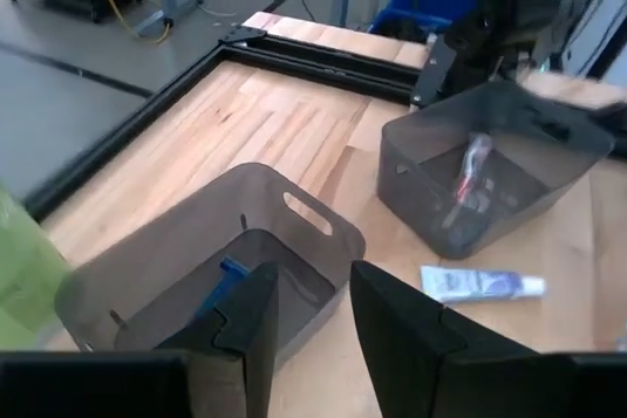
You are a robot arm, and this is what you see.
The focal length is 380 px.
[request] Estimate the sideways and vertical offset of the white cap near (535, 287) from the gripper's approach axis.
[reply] right: 21.1 cm, down: 11.7 cm
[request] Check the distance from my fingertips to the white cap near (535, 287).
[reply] 30.8 cm
